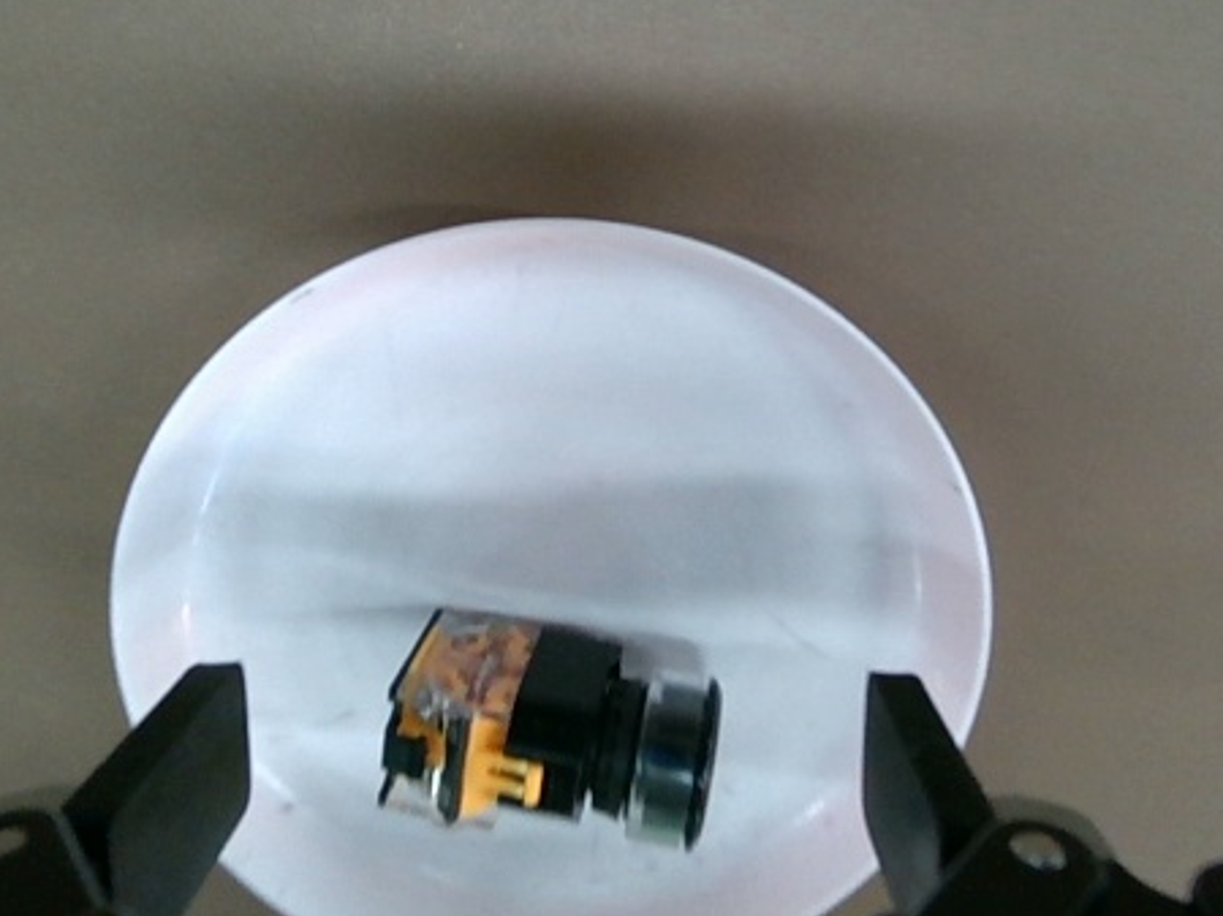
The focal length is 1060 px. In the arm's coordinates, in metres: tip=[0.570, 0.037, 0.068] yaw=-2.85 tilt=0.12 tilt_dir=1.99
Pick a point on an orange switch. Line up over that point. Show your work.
Orange switch: pixel (550, 727)
Going straight down, the gripper lands at: (577, 507)
Offset right in the picture ~ -0.005 m
Offset up in the picture ~ -0.032 m
Picture right, in the arm's axes = (cos(yaw), sin(yaw)) = (cos(-2.85), sin(-2.85)) = (-0.958, -0.287)
Picture up, in the arm's axes = (-sin(yaw), cos(yaw)) = (0.287, -0.958)
Move = offset right * picture right + offset up * picture up = -0.005 * (-0.958, -0.287) + (-0.032) * (0.287, -0.958) = (-0.004, 0.032) m
Goal = tip + move = (0.570, 0.037) + (-0.004, 0.032) = (0.566, 0.069) m
Distance to move = sqrt((-0.004)**2 + 0.032**2) = 0.032 m
Already lined up (within 0.02 m)? 0.032 >= 0.02, so no
